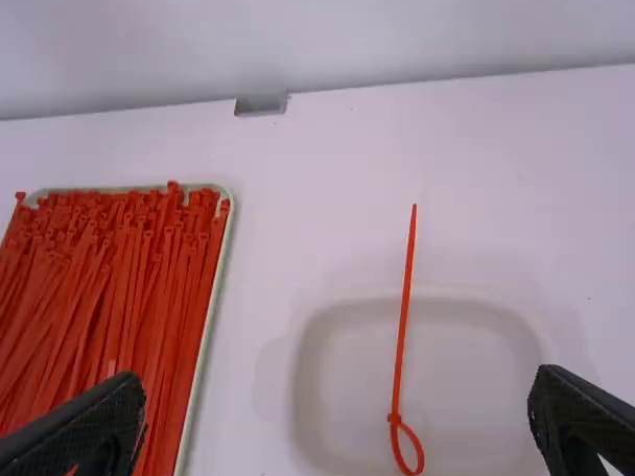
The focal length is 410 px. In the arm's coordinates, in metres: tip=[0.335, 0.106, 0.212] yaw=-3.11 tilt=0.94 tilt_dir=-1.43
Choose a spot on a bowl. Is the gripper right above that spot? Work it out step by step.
Bowl: at (301, 376)
Where the gripper would land: (389, 436)
Gap right in the image ≈ -0.064 m
Gap up in the image ≈ 0.042 m
Image right, in the arm's axes = (cos(yaw), sin(yaw)) = (cos(-3.11), sin(-3.11)) = (-1.000, -0.032)
Image up, in the arm's axes = (-sin(yaw), cos(yaw)) = (0.032, -1.000)
Move = gap right × image right + gap up × image up = -0.064 × (-1.000, -0.032) + 0.042 × (0.032, -1.000) = (0.065, -0.040) m
New position = tip + move = (0.335, 0.106) + (0.065, -0.040) = (0.400, 0.066) m
Length of the move = √(0.065² + (-0.040)²) = 0.076 m
Lined up (within 0.02 m)? 0.076 ≥ 0.02, so no
